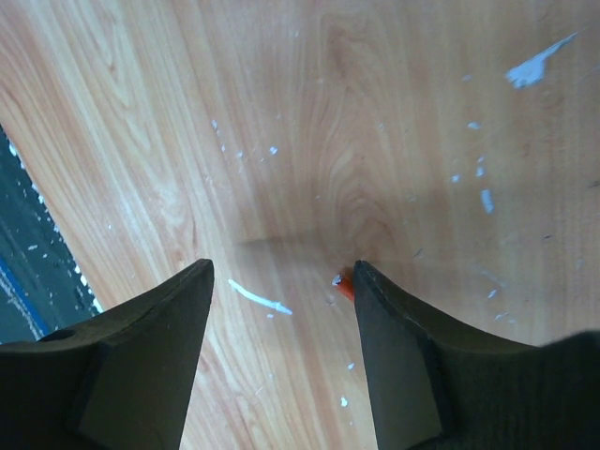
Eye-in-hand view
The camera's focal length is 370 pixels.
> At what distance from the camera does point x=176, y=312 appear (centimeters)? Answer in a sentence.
That's 10.6 centimetres.
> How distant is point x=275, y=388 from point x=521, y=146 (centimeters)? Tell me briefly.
~16.6 centimetres
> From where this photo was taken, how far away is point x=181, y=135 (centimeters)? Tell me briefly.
Depth: 15.1 centimetres.
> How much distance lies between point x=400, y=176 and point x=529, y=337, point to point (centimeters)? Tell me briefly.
About 8.2 centimetres, straight-line.
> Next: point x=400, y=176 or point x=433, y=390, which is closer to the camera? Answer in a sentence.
That's point x=433, y=390.
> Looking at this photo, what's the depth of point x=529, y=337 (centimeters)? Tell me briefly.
14.1 centimetres, roughly.
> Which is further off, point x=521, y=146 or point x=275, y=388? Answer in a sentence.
It's point x=275, y=388.
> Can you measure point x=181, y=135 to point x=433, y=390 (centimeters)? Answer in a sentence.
I get 13.1 centimetres.
